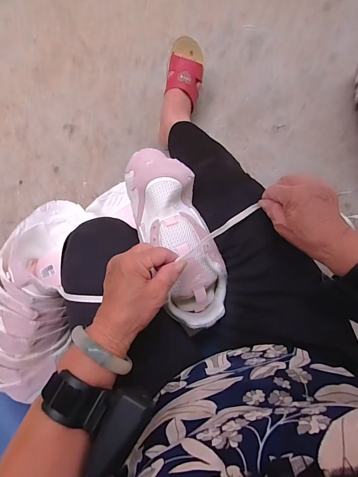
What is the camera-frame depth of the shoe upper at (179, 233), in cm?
43.3
